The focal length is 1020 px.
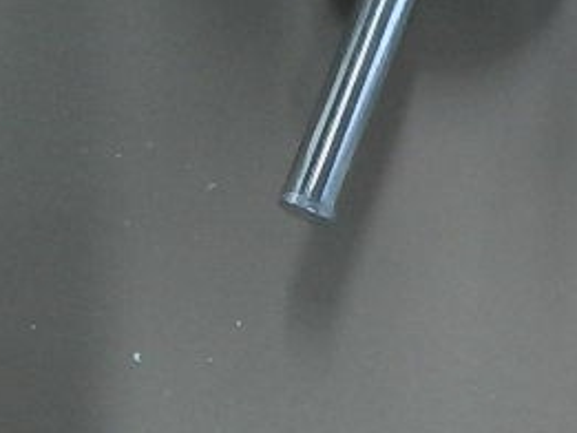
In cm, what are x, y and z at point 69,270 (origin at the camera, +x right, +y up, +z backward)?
(-7.6, -2.0, -37.1)

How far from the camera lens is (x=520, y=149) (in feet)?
1.223

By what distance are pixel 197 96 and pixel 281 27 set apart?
3.9 cm

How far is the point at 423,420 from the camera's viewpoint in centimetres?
36.5

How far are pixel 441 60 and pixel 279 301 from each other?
10.5 centimetres

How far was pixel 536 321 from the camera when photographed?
1.206ft

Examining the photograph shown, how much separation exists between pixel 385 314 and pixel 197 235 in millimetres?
72

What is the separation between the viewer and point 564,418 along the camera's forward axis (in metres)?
0.365

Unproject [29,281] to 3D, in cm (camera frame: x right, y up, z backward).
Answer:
(-8.9, -2.3, -37.0)

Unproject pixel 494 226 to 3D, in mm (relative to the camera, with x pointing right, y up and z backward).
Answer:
(75, -3, -371)

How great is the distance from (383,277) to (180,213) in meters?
0.075

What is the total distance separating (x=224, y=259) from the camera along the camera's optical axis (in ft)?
1.216

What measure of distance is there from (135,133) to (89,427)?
0.105 meters

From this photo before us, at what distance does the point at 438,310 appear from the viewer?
0.368m

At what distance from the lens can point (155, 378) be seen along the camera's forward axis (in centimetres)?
36.7

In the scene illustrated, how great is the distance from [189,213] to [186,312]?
0.035m

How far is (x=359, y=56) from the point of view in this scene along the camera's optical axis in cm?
32.4

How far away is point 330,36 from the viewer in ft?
1.236
